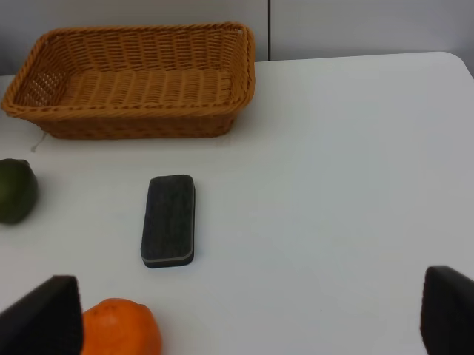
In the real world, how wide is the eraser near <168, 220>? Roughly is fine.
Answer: 5 cm
